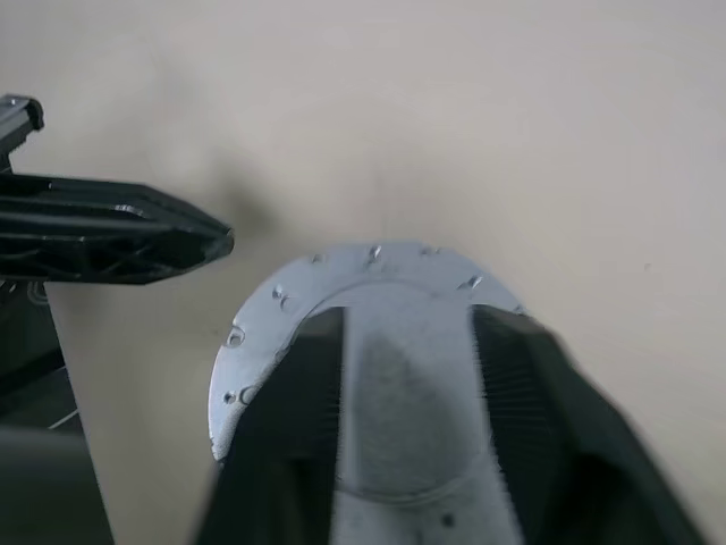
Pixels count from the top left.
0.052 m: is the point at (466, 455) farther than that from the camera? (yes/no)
yes

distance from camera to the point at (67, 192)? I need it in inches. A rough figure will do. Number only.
5

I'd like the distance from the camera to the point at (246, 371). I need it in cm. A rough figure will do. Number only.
12

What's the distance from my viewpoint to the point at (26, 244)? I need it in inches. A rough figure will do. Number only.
5

